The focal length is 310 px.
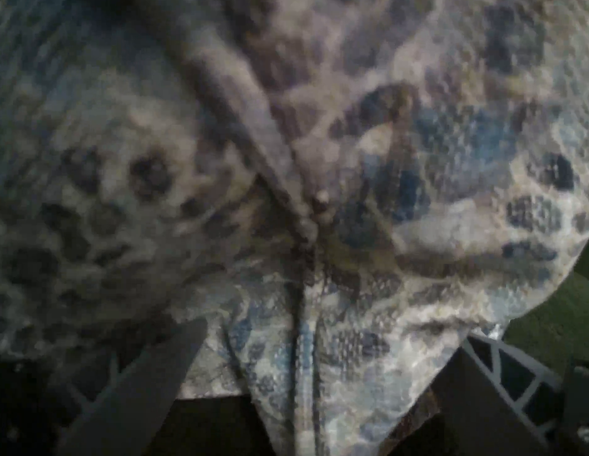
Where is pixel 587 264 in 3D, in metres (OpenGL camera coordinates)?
(0.527, -0.059, -0.451)

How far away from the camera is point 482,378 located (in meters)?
0.065

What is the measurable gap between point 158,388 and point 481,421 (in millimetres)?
88

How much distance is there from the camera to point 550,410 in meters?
0.051

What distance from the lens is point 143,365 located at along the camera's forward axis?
0.077 meters

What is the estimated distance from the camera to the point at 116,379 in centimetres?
6.9

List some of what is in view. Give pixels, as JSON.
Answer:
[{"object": "pointed cushion", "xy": [336, 155]}]

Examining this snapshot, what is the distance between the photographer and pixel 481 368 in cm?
6.7

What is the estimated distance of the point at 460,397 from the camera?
0.240 ft

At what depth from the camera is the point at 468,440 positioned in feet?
0.217

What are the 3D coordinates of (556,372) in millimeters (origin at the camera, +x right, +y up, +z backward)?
(126, -68, -118)

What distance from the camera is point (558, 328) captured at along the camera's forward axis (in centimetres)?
15.6
